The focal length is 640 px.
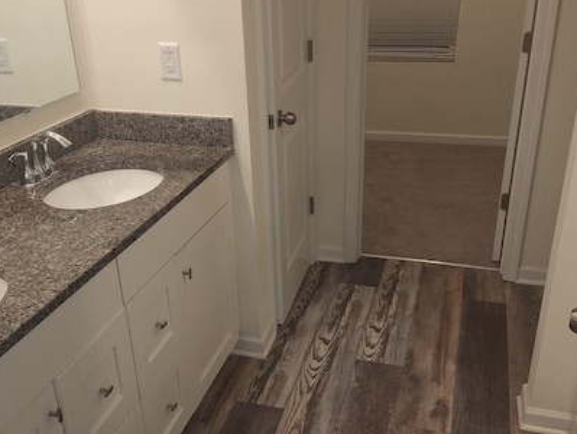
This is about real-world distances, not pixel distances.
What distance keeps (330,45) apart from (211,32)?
93cm

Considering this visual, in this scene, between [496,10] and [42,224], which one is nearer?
[42,224]

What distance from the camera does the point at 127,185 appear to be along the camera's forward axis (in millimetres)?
2092

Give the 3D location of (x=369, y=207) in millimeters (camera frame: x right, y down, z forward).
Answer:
(496, -54, 3946)

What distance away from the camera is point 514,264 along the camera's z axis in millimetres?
3032

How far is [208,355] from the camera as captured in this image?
2.23 meters

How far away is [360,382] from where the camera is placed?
236 centimetres

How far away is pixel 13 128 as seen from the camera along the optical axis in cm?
196

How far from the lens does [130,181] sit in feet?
6.87

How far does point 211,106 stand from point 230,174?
0.80ft

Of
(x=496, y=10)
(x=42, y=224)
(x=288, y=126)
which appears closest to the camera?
(x=42, y=224)

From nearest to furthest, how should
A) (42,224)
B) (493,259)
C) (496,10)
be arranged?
(42,224), (493,259), (496,10)

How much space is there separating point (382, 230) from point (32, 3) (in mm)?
2224

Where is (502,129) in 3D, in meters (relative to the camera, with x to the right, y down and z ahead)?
(1.61, -0.65, 4.89)

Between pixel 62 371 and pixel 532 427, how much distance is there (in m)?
1.56

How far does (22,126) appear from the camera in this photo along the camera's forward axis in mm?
2001

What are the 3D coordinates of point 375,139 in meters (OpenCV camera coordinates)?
(0.69, -0.61, 5.19)

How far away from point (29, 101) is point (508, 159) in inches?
80.4

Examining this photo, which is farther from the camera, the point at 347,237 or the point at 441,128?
the point at 441,128

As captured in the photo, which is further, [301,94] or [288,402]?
[301,94]

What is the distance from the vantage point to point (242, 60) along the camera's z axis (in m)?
2.08

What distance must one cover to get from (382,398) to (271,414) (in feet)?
1.34

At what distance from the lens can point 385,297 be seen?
116 inches
